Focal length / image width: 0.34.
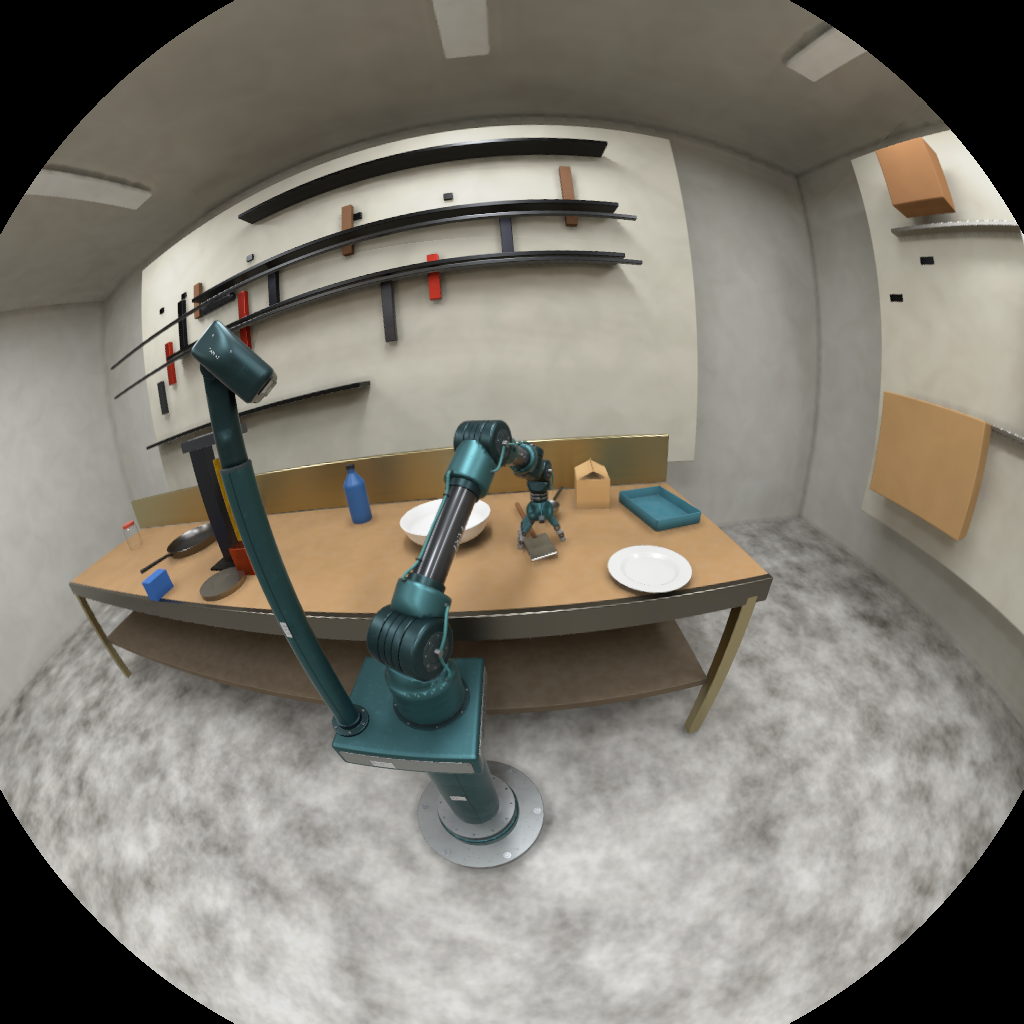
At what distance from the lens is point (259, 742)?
1.178 metres

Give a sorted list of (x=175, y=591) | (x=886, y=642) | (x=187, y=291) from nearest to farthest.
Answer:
(x=175, y=591) < (x=886, y=642) < (x=187, y=291)

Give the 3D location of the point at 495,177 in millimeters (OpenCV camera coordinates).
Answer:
(-103, -2079, 1476)

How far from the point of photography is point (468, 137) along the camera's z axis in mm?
1323

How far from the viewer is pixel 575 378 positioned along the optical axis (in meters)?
2.027

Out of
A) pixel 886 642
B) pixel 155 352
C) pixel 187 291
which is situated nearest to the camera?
pixel 886 642

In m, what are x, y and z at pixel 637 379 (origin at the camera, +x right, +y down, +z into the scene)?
(0.797, -0.841, 2.024)

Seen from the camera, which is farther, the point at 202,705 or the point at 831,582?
the point at 831,582

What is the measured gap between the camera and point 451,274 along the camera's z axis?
1.754m

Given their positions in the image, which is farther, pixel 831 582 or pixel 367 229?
pixel 831 582

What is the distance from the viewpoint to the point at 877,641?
1256 millimetres

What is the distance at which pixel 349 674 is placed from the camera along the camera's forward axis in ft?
4.120

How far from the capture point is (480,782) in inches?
29.54

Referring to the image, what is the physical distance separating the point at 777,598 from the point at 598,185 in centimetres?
299.1

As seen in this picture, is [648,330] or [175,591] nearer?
[175,591]

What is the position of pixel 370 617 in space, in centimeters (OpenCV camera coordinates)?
(-39.2, 29.2, 88.8)

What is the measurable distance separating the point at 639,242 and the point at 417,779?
10.185 feet

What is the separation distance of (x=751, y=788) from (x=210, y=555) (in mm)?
2653

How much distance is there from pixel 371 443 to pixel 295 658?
1.418 metres

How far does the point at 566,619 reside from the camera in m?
0.887

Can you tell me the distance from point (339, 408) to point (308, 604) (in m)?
1.567

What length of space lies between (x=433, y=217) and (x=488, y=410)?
1283mm

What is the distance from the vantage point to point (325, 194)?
4.691ft
